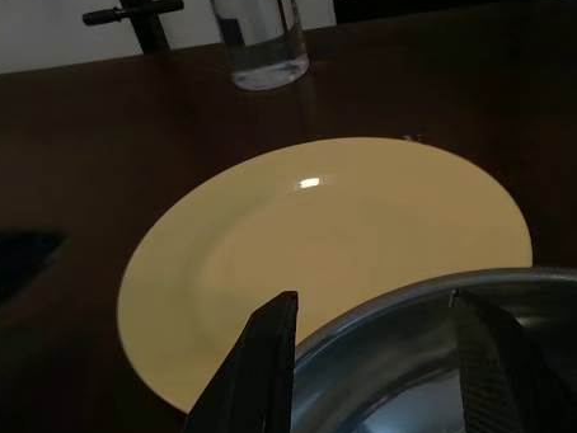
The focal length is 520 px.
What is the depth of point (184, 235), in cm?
29.9
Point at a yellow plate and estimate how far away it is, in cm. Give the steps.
Location: (339, 221)
Edge pixels: (119, 327), (483, 172)
Apparent size = sqrt((483 - 119)**2 + (327 - 172)**2) = 396 px
Physical size ~ 20.6 cm
Depth = focal length * physical size / apparent size = 520 * 20.6 / 396 = 27.1 cm
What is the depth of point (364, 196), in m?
0.306
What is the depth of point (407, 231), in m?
0.274
